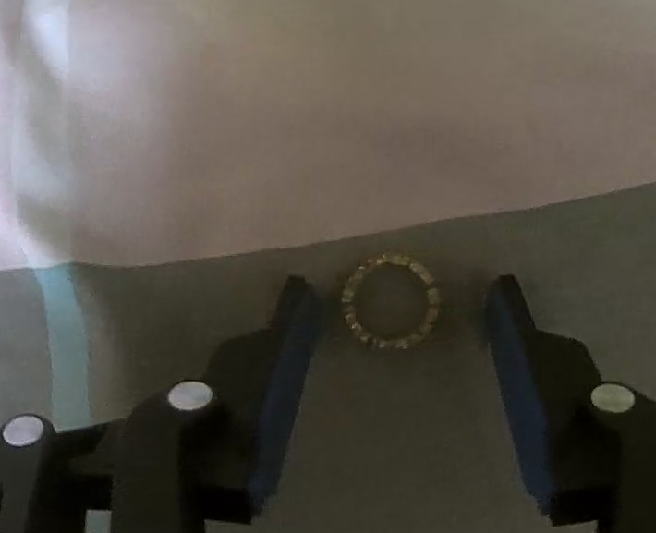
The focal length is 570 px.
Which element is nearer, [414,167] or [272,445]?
[272,445]

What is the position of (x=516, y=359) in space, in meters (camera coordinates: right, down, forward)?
(0.030, 0.016, 0.088)

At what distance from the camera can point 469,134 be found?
0.423 feet

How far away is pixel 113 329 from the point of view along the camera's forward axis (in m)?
0.133

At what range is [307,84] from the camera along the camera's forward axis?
132 millimetres

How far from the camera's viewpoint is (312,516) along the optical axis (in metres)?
0.129

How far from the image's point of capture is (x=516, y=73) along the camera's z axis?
0.129 meters

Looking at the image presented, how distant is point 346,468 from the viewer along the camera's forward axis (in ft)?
0.422

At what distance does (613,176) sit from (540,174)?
0.77 inches

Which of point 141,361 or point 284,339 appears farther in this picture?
point 141,361

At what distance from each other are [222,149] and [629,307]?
10.6 cm

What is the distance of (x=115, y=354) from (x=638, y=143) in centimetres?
14.1

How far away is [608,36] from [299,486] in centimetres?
13.8

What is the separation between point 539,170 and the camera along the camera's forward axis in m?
0.128

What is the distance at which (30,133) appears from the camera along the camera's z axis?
135 millimetres

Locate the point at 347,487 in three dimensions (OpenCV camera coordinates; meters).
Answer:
(0.003, 0.053, 0.129)

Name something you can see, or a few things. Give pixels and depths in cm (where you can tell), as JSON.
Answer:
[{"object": "ring", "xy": [391, 304]}, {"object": "bedsheet", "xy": [307, 76], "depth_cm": 13.2}]
